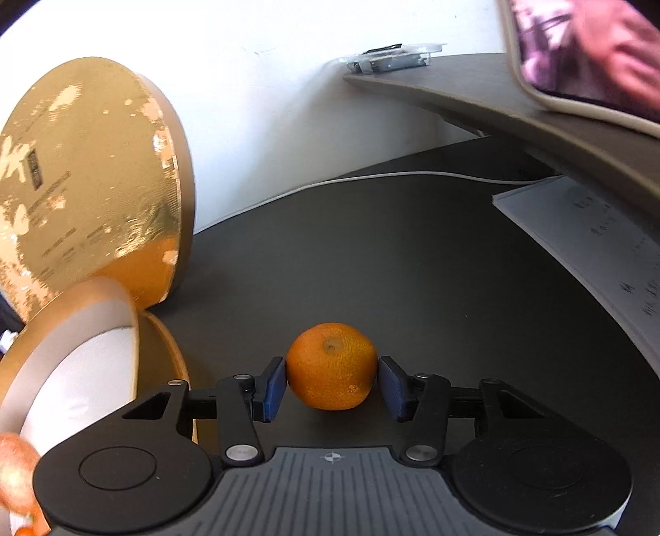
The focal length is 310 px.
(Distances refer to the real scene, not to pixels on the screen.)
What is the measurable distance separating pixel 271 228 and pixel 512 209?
0.822 feet

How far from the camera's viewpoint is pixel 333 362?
0.127 metres

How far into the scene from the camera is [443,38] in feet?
0.897

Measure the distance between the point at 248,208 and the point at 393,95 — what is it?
0.823 ft

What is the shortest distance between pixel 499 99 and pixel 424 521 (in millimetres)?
142

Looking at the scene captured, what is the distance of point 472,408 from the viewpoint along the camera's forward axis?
0.087 meters

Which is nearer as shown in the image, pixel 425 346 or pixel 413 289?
pixel 425 346

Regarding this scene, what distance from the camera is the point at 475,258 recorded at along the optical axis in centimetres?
21.8

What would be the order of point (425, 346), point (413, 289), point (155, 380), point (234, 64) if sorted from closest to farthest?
point (155, 380), point (425, 346), point (413, 289), point (234, 64)

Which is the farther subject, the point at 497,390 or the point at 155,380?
the point at 155,380

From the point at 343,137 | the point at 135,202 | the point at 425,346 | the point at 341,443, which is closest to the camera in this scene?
the point at 341,443

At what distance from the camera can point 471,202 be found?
0.882ft

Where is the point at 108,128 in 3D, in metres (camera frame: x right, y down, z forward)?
(-0.215, -0.152, 0.202)

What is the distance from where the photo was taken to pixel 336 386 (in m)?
0.126

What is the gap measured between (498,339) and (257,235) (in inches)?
10.31

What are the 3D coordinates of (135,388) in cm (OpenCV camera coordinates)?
(-8.3, 4.1, 10.3)

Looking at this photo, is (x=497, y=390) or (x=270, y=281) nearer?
(x=497, y=390)

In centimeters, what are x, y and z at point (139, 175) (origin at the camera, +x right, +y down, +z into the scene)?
(-17.8, -10.4, 22.5)

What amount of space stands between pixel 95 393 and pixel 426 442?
28.5cm

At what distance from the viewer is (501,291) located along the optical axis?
0.622 feet

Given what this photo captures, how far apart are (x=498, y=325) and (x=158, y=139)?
305 millimetres

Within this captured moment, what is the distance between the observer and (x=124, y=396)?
193mm

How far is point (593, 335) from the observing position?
0.468 ft
